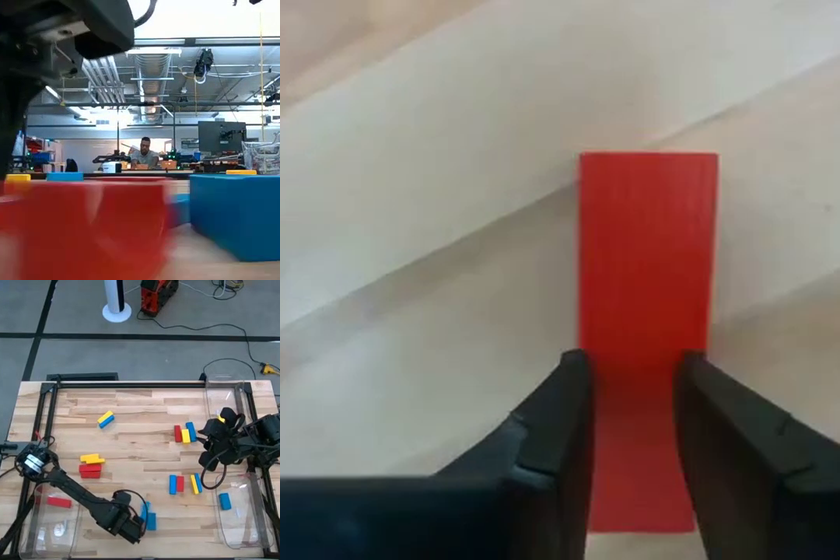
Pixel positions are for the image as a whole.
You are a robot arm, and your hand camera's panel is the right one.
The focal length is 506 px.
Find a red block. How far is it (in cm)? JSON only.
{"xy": [649, 266], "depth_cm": 10.2}
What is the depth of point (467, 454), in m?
0.064
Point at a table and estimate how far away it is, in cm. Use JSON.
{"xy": [321, 202], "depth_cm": 12.0}
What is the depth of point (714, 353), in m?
0.129
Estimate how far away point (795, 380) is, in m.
0.131
